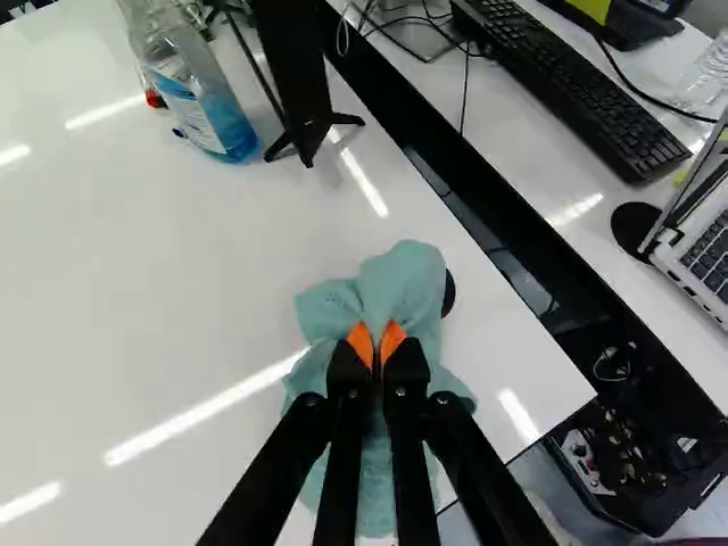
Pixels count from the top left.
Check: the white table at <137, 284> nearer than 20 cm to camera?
no
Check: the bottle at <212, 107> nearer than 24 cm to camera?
no
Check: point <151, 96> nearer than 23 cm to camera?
no
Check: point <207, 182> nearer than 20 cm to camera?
no
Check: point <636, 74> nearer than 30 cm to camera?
no
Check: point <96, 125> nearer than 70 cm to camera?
yes
